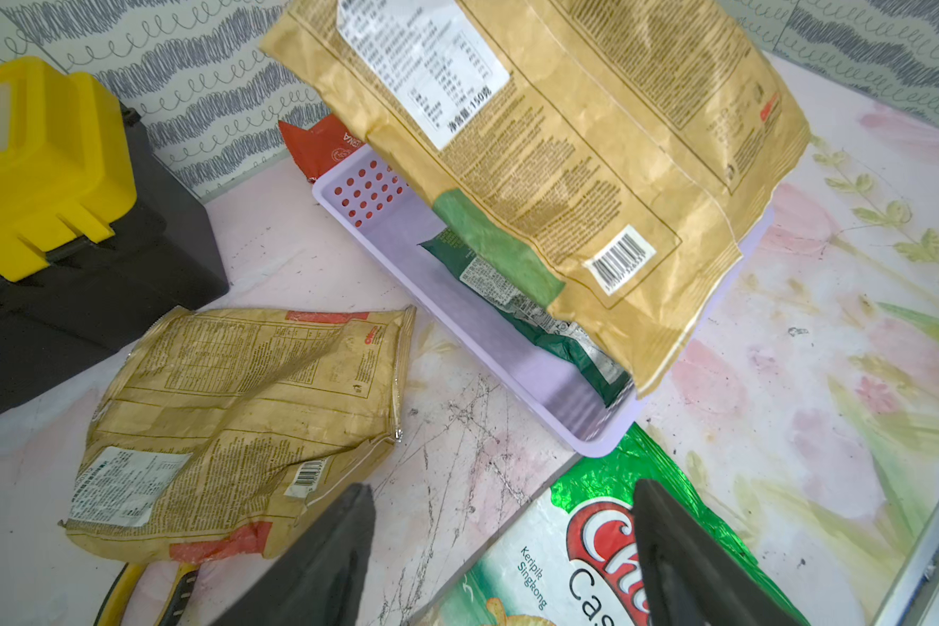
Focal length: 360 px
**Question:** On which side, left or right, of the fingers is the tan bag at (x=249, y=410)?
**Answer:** Left.

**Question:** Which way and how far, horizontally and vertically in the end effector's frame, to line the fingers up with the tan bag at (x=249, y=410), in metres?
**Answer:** 0.207 m left, then 0.120 m down.

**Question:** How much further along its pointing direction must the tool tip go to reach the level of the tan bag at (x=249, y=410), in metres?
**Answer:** Around 0.160 m.

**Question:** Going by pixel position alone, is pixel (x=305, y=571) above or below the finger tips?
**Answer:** Below.

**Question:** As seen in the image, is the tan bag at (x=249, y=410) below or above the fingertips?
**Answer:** Above.

